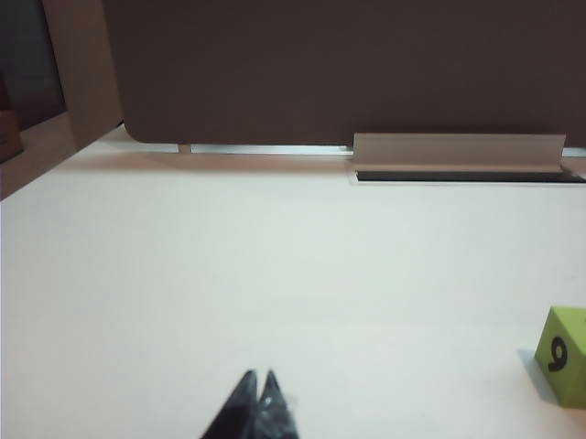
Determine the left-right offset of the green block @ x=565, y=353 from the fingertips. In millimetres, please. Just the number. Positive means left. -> -188
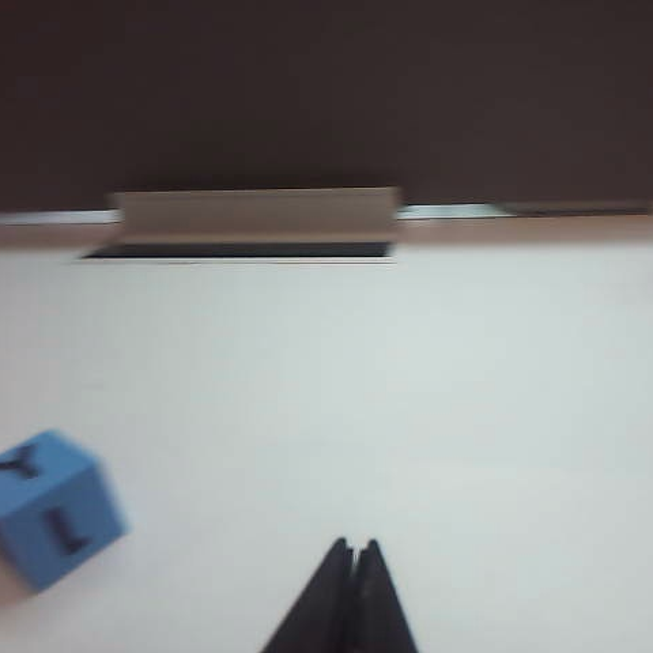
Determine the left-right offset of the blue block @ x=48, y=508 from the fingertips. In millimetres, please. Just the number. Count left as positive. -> +165
